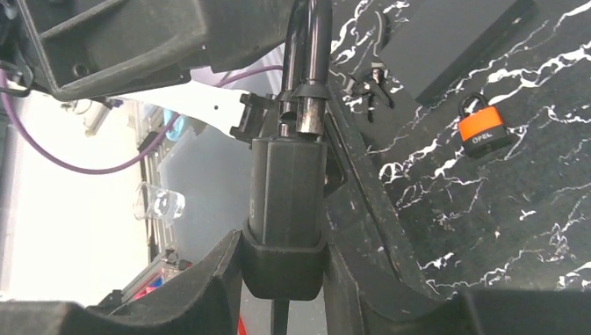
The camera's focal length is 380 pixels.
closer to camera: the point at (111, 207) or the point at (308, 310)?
point at (308, 310)

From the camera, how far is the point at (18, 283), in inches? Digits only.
74.2

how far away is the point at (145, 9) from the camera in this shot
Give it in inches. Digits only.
5.0

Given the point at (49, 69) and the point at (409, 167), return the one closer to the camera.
point at (49, 69)

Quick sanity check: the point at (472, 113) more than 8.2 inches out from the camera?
yes

